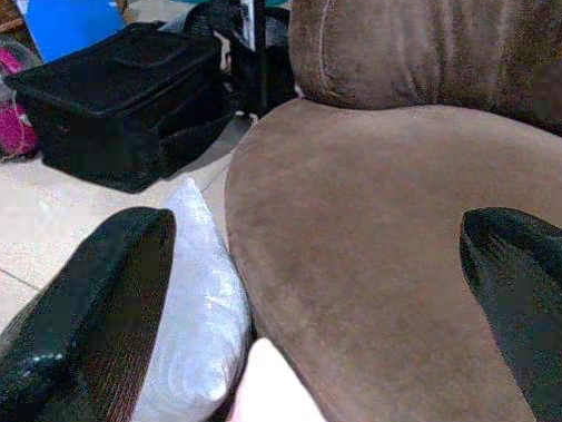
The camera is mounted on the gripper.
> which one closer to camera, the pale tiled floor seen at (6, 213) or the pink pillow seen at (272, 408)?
pink pillow
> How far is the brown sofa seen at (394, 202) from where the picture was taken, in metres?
0.501
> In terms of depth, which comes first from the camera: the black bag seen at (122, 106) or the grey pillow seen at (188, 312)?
grey pillow
